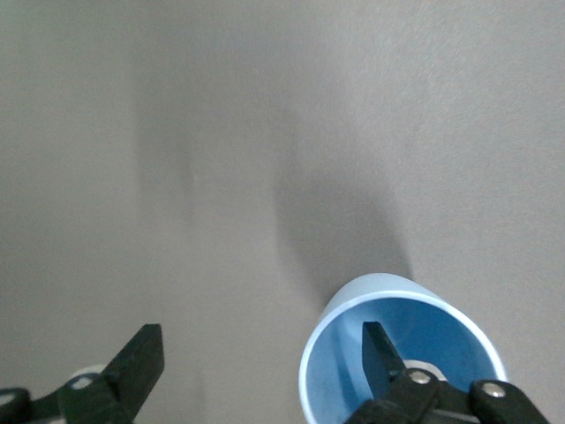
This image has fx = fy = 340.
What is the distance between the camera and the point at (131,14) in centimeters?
26.7cm
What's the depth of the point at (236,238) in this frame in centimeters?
25.3cm
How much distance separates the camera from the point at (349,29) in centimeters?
23.8cm
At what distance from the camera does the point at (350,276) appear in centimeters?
23.9cm
